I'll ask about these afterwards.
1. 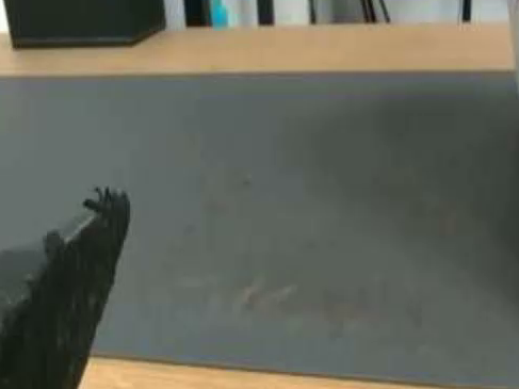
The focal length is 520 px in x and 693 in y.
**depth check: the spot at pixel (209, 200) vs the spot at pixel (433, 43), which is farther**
The spot at pixel (433, 43)

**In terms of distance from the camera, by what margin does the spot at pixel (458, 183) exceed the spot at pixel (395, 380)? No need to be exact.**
Around 126 mm

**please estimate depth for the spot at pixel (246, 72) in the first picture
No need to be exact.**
Around 617 mm

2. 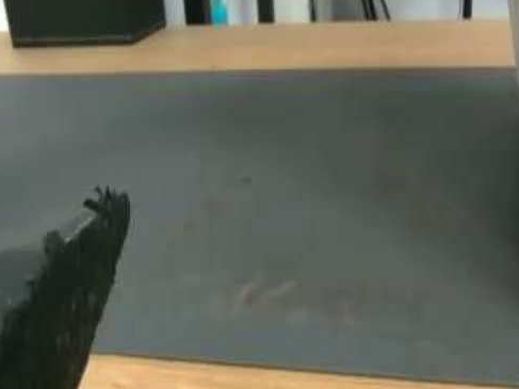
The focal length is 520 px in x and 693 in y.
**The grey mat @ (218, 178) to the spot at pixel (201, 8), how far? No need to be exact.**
Around 690 mm

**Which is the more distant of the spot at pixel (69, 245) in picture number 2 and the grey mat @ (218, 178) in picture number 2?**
The grey mat @ (218, 178) in picture number 2

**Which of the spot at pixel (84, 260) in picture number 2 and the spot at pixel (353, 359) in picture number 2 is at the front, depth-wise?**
The spot at pixel (84, 260) in picture number 2

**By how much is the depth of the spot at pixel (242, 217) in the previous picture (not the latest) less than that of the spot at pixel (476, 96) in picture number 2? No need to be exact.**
135 mm

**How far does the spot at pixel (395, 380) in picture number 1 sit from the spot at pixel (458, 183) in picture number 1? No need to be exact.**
Around 161 mm

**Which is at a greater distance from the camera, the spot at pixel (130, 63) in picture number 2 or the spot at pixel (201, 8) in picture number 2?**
The spot at pixel (201, 8) in picture number 2

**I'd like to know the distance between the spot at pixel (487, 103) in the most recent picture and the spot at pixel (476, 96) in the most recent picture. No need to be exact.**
Around 20 mm

